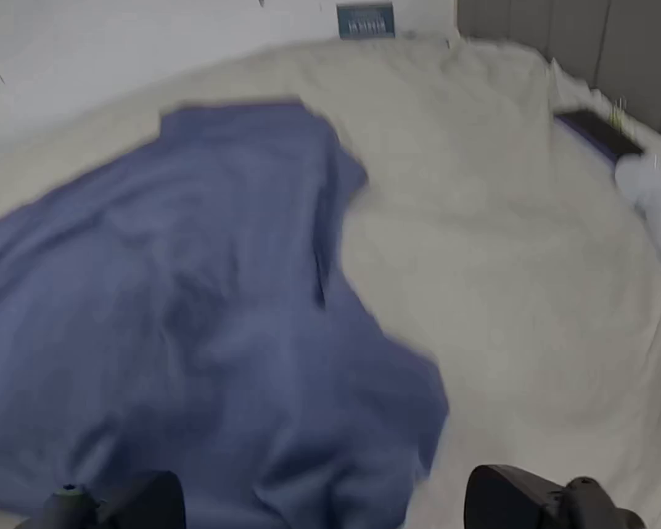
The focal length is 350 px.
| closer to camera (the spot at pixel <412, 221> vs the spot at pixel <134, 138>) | The spot at pixel <412, 221> |
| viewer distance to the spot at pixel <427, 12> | 37in |
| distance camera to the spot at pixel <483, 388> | 7in |
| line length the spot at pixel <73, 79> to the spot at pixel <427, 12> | 47in |
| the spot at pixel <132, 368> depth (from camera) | 8in |
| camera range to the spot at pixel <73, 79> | 35in |
